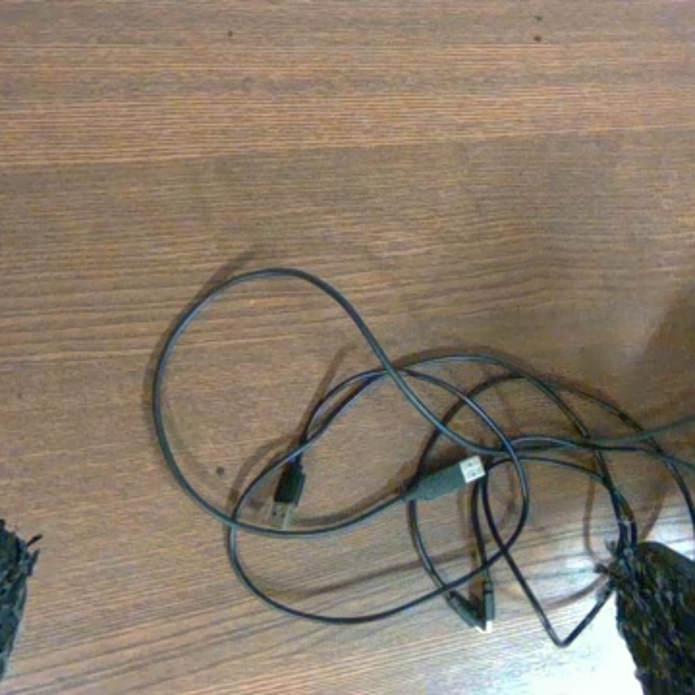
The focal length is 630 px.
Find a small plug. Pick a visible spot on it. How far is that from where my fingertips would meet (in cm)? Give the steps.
Where the fingertips would meet: at (328, 570), depth: about 9.5 cm
Small plug: at (288, 491), depth: about 33.7 cm
Forward = object depth - fingertip depth = 33.7 - 9.5 = 24.2 cm
Right of the fingertips: about -2.4 cm
Down from the fingertips: about 4.3 cm
Straight-line distance = sqrt(forward^2 + right^2 + down^2) = sqrt(24.2^2 + (-2.4)^2 + 4.3^2) = 24.7 cm
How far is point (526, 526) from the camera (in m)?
0.370
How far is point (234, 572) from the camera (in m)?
0.333
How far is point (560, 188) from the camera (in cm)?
39.1
